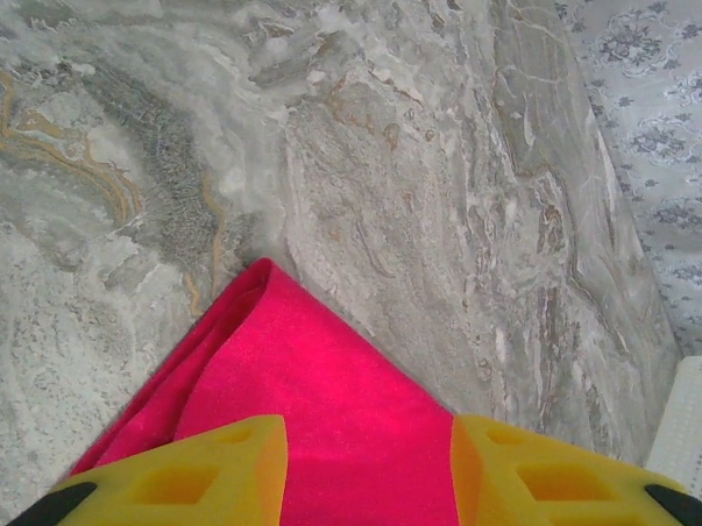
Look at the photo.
Depth reading at the shirt at 333,384 (cm)?
=> 25.8
the depth at the surface at 199,392 (cm)?
=> 21.2
What depth does the camera see the surface at 94,438 at (cm)?
=> 19.2
Which is at less depth: the surface at 657,360 or the surface at 375,425?
=> surface at 375,425
For the surface at 593,136 and the surface at 57,150, which is farther from the camera?
=> surface at 593,136
Give the depth of the surface at 278,453 relative to the camera. Answer in cm.
=> 8.6
